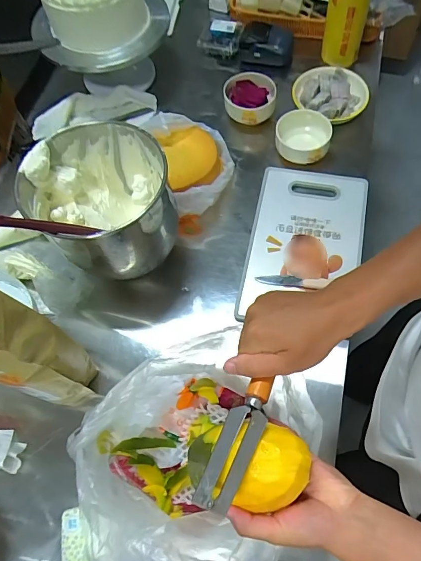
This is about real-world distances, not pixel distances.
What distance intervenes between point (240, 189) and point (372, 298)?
57.9 centimetres

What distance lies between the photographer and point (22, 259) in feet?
2.528

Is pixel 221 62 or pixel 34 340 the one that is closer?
pixel 34 340

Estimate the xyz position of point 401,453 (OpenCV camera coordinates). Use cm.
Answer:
(24.1, 21.8, 43.7)

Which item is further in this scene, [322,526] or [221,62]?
[221,62]

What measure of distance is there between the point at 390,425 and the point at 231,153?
2.204 feet

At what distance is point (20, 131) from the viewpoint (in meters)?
1.351

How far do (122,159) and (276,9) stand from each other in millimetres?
627

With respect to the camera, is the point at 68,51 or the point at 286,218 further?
the point at 68,51

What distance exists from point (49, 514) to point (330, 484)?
478mm

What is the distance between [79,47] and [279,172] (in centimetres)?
50.2

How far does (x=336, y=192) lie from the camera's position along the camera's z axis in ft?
2.729

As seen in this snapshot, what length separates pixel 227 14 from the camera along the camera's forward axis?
110.5cm

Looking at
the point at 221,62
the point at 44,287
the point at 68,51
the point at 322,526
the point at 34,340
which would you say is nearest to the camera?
the point at 322,526

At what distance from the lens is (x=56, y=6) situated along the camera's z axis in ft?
2.813

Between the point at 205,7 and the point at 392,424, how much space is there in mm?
1160

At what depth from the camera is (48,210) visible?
71.3 cm

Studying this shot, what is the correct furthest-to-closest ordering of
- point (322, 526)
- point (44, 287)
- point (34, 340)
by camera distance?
1. point (44, 287)
2. point (34, 340)
3. point (322, 526)

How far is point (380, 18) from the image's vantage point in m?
0.993

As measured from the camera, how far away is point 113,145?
0.732 metres

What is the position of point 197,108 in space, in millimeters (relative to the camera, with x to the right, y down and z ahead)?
(-24, -419, 1023)

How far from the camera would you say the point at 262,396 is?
34.6cm

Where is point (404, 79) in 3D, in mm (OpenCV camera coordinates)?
(995, -1010, 1988)
